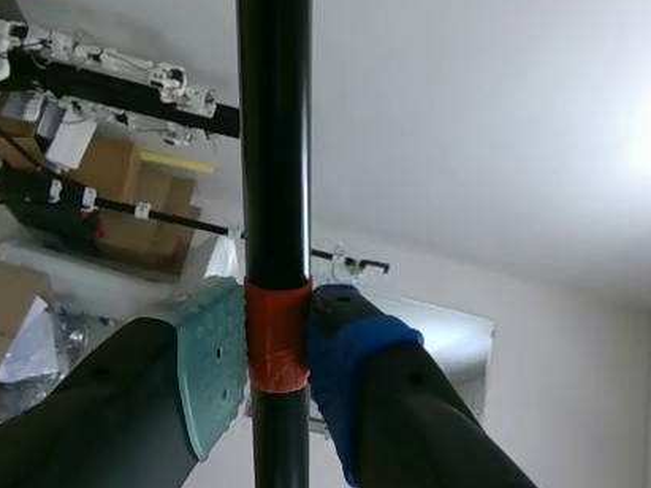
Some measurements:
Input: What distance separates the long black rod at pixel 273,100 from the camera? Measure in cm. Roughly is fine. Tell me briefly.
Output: Somewhere near 11 cm.
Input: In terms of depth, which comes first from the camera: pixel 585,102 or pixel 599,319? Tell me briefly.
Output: Pixel 585,102.
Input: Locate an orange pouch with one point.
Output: I can't find the orange pouch in this picture.
